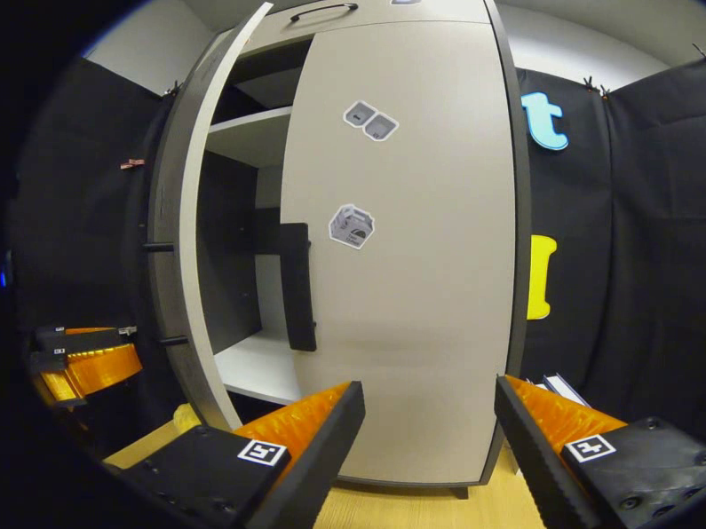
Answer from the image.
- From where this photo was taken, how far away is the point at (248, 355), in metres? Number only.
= 0.514
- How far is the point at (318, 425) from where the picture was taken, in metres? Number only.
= 0.103
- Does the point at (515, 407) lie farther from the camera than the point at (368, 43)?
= nope
